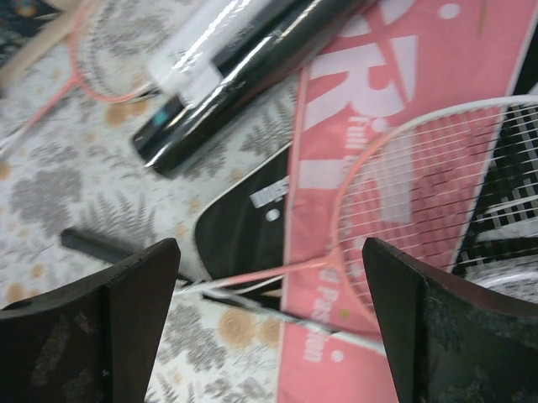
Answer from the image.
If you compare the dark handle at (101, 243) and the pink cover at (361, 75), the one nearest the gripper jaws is the pink cover.
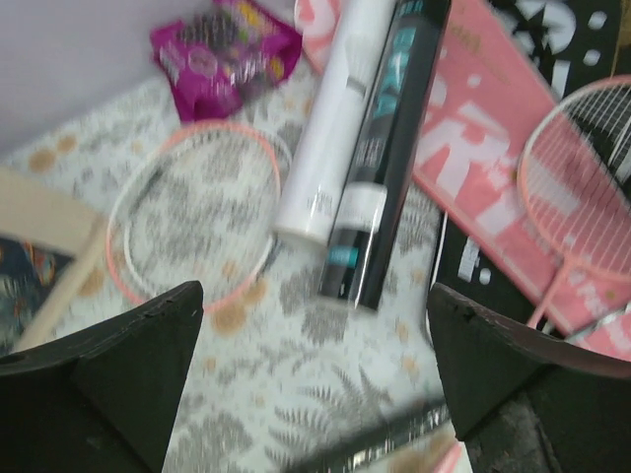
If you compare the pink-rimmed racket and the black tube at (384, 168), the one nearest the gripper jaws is the black tube.
